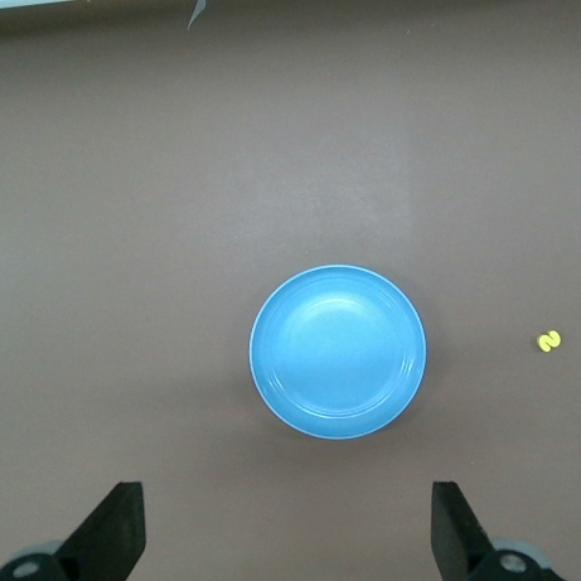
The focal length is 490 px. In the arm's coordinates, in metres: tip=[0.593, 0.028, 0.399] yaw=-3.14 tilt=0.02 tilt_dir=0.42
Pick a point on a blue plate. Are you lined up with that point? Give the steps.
Blue plate: at (339, 352)
Spot straight below the gripper: (318, 328)
Gap right in the image ≈ 0.024 m
Gap up in the image ≈ -0.028 m
Image right, in the arm's axes = (cos(yaw), sin(yaw)) = (cos(-3.14), sin(-3.14)) = (-1.000, -0.002)
Image up, in the arm's axes = (-sin(yaw), cos(yaw)) = (0.002, -1.000)
Move = gap right × image right + gap up × image up = 0.024 × (-1.000, -0.002) + (-0.028) × (0.002, -1.000) = (-0.024, 0.028) m
New position = tip + move = (0.593, 0.028) + (-0.024, 0.028) = (0.569, 0.056) m
Length of the move = √((-0.024)² + 0.028²) = 0.037 m
Lined up (within 0.02 m)? 0.037 ≥ 0.02, so no
